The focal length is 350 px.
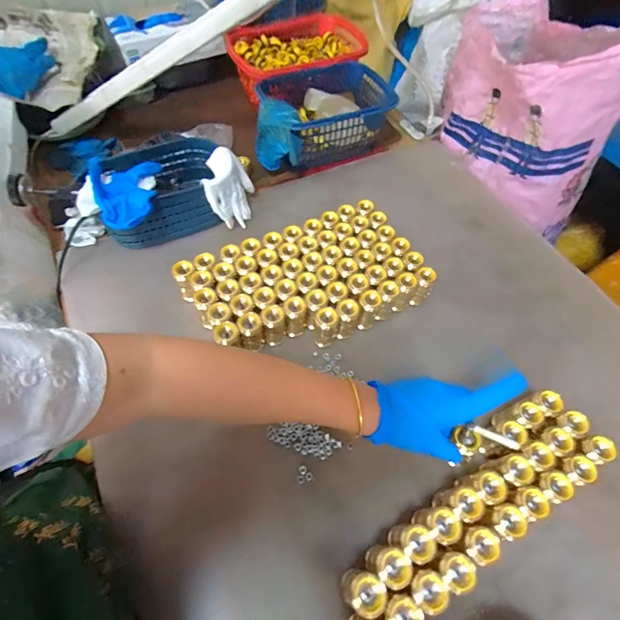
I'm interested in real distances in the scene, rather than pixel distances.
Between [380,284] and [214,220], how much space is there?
31.4 cm

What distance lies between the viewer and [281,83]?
0.702 meters

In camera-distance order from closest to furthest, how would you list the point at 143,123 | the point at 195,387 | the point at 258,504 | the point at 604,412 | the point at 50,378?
the point at 50,378 < the point at 195,387 < the point at 258,504 < the point at 604,412 < the point at 143,123

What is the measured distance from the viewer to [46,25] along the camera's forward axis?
0.756m

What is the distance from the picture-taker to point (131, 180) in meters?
0.543

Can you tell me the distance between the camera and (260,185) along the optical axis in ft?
2.263

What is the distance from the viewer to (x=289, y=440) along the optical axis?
43.1 cm

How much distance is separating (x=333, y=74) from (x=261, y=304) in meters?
0.518

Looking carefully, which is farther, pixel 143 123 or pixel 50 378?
pixel 143 123

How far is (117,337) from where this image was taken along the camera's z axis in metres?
0.284

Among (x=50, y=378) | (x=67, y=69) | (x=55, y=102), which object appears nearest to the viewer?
(x=50, y=378)

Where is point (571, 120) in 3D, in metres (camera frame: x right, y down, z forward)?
(0.422, -0.307, 0.565)

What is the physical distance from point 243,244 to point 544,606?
55.1 centimetres

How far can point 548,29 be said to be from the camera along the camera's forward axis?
676 mm

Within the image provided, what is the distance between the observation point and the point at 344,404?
0.327 m

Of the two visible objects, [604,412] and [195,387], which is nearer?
[195,387]

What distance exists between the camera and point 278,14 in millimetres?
741

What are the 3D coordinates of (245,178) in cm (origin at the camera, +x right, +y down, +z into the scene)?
(-11.7, -23.9, 63.5)

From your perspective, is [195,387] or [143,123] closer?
[195,387]

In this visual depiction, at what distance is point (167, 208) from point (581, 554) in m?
0.702

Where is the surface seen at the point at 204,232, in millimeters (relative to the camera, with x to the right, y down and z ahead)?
(-186, -137, 616)

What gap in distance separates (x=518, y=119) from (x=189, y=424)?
0.701 m
